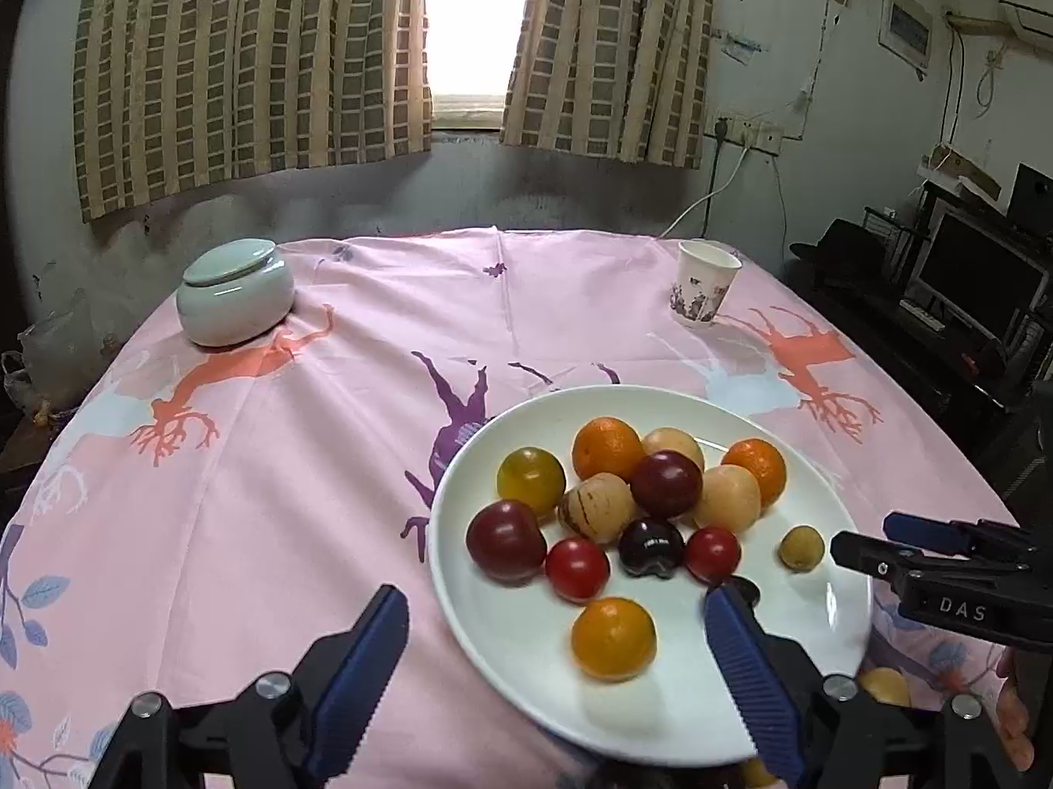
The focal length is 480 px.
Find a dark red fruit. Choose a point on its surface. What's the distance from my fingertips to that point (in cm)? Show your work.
Where the fingertips would meet: pixel (553, 588), depth ≈ 13.1 cm
Dark red fruit: pixel (505, 540), depth ≈ 22.7 cm
Ahead = object depth − fingertip depth = 22.7 − 13.1 = 9.6 cm
Right of the fingertips ≈ -2.3 cm
Down from the fingertips ≈ 0.2 cm
Total distance = √(ahead² + right² + down²) = √(9.6² + (-2.3)² + 0.2²) = 9.9 cm
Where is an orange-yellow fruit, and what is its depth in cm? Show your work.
Pixel: (604, 444)
Edge pixels: (573, 447), (644, 450)
Apparent size = √((644 − 573)² + (450 − 447)²) = 71 px
Real size ≈ 4.2 cm
Distance from the camera = focal length × real size / apparent size = 480 × 4.2 / 71 = 28.4 cm
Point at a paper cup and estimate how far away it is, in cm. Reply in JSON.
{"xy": [709, 268], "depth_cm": 44.6}
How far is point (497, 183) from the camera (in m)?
0.99
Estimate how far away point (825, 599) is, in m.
0.25
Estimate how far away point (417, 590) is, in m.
0.24
